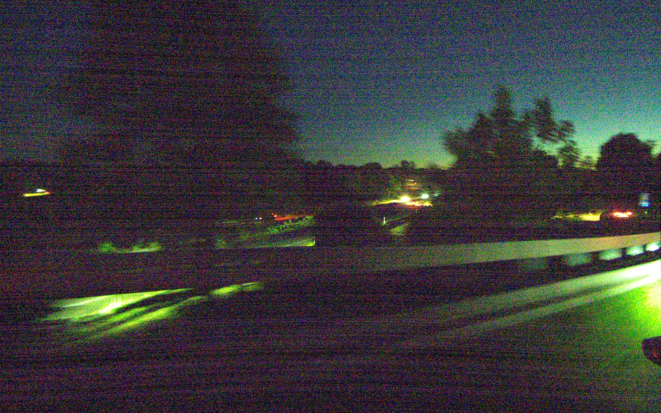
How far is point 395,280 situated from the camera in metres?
2.62

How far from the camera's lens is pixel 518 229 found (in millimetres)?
11041

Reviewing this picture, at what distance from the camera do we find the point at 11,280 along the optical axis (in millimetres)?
6212

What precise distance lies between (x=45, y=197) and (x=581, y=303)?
13.1m

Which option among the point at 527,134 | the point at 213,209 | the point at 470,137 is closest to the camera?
the point at 527,134

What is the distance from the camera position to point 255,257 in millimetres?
32223

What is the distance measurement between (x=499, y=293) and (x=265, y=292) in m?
4.46

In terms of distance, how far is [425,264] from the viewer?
24.3 metres

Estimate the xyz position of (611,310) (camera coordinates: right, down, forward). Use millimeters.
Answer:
(3748, 1318, 4554)

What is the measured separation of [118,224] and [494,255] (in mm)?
14279

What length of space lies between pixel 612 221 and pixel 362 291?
41.8 meters

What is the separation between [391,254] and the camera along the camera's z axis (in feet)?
58.2

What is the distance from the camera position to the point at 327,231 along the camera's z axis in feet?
76.5

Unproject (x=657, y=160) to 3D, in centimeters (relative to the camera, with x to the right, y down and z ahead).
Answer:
(4744, -688, 4960)

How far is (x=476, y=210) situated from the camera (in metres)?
11.2

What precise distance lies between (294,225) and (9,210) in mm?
46892

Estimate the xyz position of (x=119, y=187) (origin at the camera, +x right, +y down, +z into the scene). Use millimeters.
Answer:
(-6584, -631, 10442)

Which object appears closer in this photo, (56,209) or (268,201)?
(56,209)

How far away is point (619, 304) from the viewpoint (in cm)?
453

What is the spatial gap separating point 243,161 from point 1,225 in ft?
17.4

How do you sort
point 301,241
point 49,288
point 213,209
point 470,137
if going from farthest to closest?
point 301,241
point 470,137
point 213,209
point 49,288

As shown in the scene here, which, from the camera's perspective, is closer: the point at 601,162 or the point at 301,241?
the point at 301,241
